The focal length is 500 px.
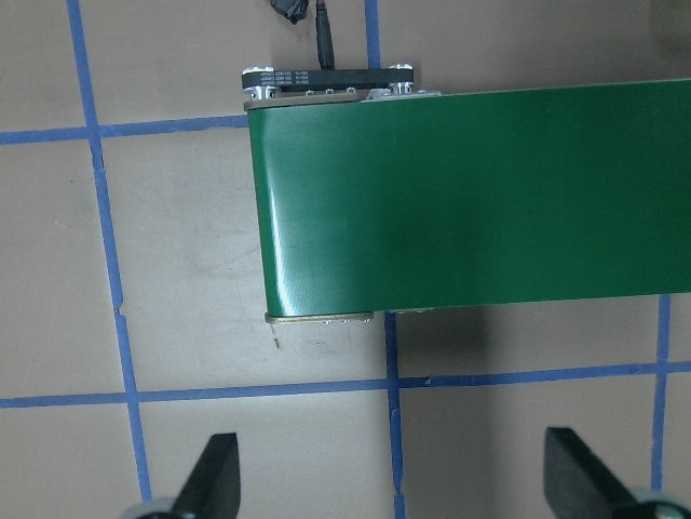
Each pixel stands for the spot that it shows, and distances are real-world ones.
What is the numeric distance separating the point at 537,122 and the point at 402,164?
3.80 inches

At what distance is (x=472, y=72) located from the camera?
0.405 meters

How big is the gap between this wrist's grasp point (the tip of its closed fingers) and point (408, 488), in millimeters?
350

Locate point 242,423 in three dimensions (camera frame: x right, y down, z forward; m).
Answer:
(-0.098, 0.149, 0.462)

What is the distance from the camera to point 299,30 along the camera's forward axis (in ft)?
1.315

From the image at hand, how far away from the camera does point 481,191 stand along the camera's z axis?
0.352 metres

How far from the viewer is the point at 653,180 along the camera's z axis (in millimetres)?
349

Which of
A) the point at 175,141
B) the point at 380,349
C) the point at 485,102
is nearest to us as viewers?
the point at 485,102

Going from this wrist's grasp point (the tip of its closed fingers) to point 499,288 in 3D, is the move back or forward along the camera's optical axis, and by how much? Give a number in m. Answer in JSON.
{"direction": "forward", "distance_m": 0.200}

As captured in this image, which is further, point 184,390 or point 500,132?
point 184,390

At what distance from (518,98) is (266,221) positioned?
19.4 cm

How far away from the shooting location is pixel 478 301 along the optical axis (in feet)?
1.186

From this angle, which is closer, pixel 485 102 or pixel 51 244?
pixel 485 102

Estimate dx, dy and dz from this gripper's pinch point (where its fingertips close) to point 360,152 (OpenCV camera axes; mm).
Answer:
(-4, -133, 188)

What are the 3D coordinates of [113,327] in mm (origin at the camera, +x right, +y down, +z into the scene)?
(-210, 59, 448)

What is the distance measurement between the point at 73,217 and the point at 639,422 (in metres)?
0.536

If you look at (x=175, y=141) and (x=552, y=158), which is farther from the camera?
(x=175, y=141)

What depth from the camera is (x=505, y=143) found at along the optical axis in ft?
1.137

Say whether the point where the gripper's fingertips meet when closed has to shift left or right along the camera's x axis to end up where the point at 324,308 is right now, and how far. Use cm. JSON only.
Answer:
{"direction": "left", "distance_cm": 3.0}

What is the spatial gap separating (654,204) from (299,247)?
0.828 feet

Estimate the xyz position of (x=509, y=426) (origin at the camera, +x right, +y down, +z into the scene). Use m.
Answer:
(0.147, 0.151, 0.458)

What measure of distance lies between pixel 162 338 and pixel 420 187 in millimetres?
267

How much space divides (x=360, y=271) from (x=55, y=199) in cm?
27.5

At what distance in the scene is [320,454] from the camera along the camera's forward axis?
1.530ft

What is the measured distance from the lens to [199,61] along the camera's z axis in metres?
0.406

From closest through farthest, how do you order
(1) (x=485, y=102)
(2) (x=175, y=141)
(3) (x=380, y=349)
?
(1) (x=485, y=102) < (2) (x=175, y=141) < (3) (x=380, y=349)

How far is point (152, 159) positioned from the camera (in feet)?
1.382
